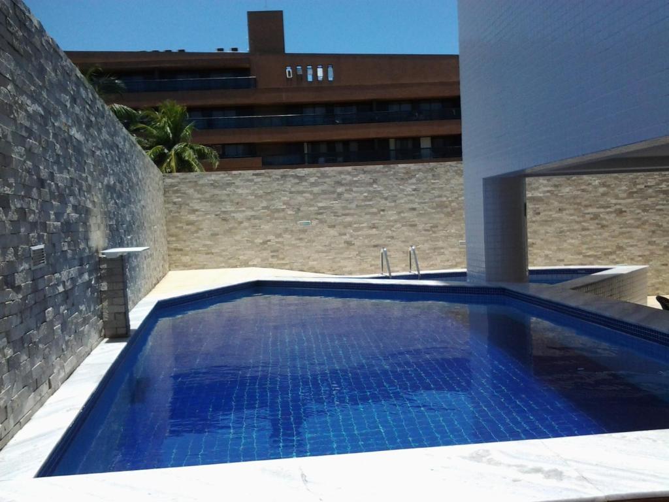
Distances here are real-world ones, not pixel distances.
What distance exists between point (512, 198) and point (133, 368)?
23.9ft

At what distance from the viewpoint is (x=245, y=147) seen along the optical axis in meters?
30.5

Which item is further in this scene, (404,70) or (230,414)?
(404,70)

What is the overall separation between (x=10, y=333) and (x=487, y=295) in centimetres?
837

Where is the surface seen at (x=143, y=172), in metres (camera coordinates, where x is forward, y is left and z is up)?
(13.34, 3.90, 1.59)

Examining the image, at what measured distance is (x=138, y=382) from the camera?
6.47 metres

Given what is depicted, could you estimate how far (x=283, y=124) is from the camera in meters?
29.9

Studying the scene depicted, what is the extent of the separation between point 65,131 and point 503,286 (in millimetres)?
7359

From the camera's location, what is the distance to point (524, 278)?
463 inches

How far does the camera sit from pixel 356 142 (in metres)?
31.2

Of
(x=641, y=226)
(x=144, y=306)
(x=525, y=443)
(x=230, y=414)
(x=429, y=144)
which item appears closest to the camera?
(x=525, y=443)

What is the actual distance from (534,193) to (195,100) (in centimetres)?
1825

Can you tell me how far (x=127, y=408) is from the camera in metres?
5.57

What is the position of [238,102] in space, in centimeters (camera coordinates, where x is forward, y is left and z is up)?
(3002, 442, 682)

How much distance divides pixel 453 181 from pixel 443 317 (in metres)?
8.13

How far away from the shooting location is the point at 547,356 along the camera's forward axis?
6.88m

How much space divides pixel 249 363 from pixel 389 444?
2.88 metres

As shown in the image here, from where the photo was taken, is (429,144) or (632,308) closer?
(632,308)

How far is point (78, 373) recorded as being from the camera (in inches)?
236

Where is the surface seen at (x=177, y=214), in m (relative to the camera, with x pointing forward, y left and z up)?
(16.95, 4.07, 0.96)

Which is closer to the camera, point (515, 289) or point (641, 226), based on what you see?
point (515, 289)

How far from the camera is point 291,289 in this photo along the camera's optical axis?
1356cm

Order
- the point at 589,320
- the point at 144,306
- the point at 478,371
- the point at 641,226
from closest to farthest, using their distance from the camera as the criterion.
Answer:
1. the point at 478,371
2. the point at 589,320
3. the point at 144,306
4. the point at 641,226
